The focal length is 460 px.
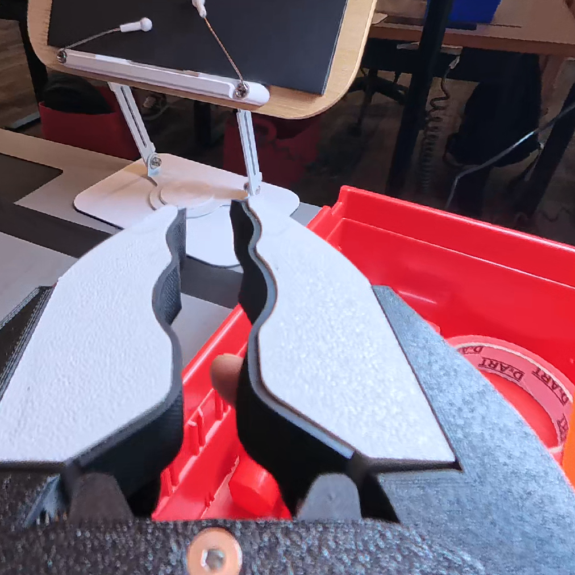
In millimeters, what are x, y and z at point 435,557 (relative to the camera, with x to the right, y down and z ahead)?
(15, 29, 56)

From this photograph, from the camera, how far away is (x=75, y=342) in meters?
0.08

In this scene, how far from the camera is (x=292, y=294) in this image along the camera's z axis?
94mm

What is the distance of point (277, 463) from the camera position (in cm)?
7.6

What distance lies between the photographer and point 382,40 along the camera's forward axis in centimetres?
145.8

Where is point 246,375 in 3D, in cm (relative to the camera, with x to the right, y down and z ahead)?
(-0.8, 1.4, 7.9)

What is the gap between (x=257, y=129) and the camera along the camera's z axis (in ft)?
5.74

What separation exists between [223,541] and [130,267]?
0.06 m

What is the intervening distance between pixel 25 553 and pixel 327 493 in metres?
0.04

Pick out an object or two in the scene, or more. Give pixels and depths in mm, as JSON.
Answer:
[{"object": "white folding stand", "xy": [165, 76], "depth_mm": 350}, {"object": "red plastic bin", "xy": [554, 271], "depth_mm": 331}]

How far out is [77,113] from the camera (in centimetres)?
181.8

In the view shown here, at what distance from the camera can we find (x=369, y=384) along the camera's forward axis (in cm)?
7.9

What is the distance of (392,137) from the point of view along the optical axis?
8.037 ft

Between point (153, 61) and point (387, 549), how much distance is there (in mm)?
404
